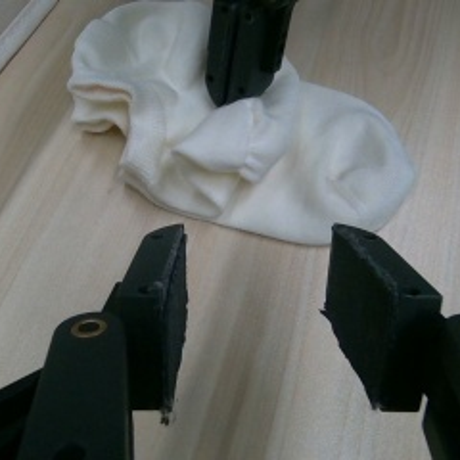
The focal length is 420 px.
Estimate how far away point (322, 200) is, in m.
0.17
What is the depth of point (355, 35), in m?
0.22
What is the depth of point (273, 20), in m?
0.15
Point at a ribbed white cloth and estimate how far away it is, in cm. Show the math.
Location: (276, 165)
Endpoints: (77, 42), (381, 226)
Size in pixels = √((381 − 77)² + (226 − 42)²) = 355 px
Physical size ≈ 15.3 cm
Depth = focal length × physical size / size in pixels = 420 × 15.3 / 355 = 18.1 cm
